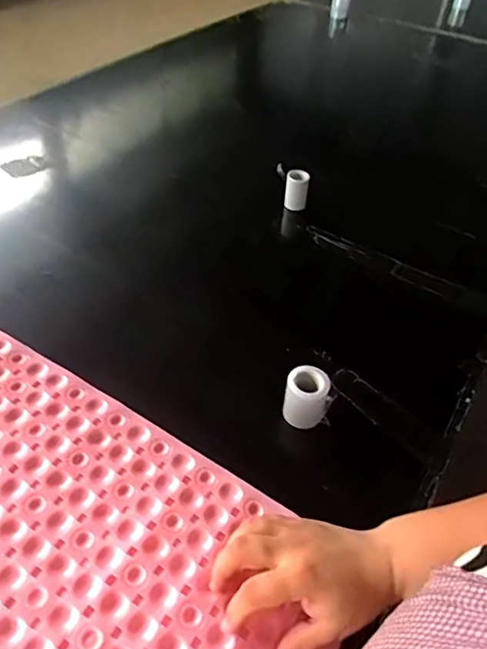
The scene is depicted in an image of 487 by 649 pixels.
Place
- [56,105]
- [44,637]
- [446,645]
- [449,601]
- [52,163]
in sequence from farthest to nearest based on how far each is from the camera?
[56,105]
[52,163]
[44,637]
[449,601]
[446,645]

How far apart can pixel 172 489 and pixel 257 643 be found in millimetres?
148

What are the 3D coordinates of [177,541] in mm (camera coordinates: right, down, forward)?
(-58, 192, 452)

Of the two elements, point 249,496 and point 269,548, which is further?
point 249,496

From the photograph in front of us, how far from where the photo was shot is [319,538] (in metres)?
0.418

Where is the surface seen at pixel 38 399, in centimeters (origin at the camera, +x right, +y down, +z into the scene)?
(-21.8, 8.0, 54.2)

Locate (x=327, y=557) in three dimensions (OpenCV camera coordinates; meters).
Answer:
(0.066, 0.184, 0.402)

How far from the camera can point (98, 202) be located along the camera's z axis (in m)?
0.987

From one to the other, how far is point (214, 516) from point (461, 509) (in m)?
0.215

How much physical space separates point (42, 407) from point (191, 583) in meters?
0.237

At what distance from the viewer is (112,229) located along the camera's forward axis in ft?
3.127

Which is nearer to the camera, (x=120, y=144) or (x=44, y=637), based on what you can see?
(x=44, y=637)

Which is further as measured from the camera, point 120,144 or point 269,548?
point 120,144

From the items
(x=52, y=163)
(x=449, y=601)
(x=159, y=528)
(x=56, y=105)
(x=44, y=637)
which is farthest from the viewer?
(x=56, y=105)

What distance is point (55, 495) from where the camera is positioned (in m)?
0.471

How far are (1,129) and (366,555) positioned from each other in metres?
1.158

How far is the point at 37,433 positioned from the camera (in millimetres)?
511

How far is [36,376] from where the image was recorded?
564 mm

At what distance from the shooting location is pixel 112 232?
95.2 centimetres

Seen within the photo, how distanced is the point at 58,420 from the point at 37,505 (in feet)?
0.294

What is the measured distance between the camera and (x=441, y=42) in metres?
2.185

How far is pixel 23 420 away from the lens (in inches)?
20.42

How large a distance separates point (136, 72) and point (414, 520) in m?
1.357
